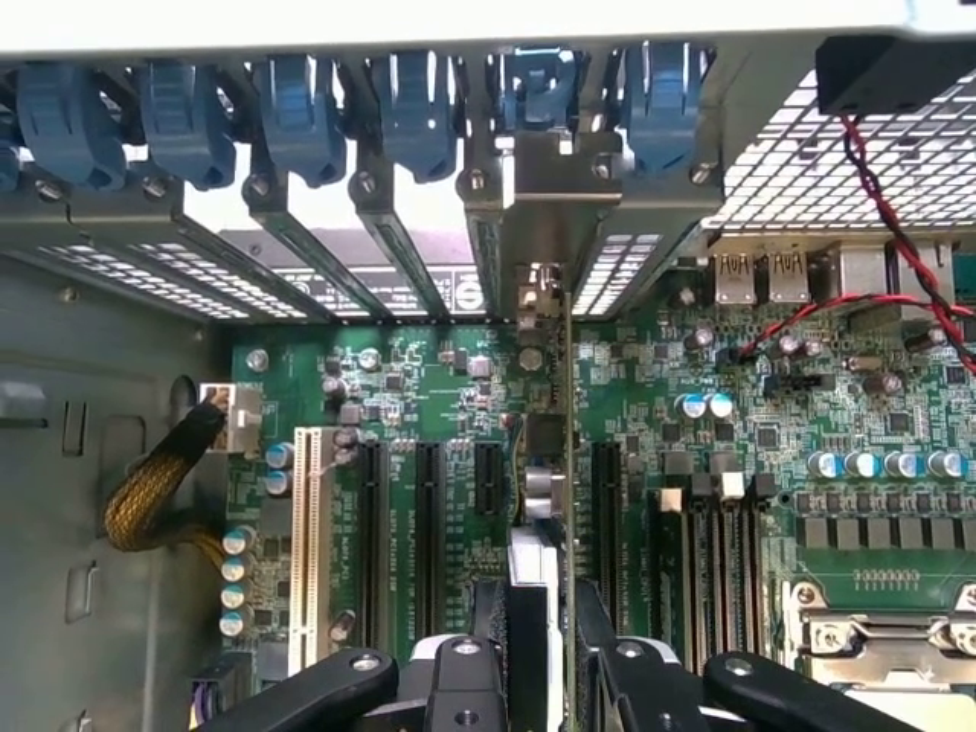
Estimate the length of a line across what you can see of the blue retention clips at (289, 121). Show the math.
Actual size ≈ 1.2 cm
Endpoints: (262, 127), (334, 114)
Apparent size = √((334 - 262)² + (127 - 114)²) = 73 px
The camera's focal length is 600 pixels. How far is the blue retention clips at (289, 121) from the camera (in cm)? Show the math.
Depth = focal length · actual size / apparent size = 600 · 1.2 / 73 = 9.9 cm
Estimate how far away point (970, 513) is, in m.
0.204
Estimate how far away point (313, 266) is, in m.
0.149
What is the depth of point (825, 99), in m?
0.090
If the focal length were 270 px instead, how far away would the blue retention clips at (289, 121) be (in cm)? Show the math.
Depth = focal length · actual size / apparent size = 270 · 1.2 / 73 = 4.4 cm
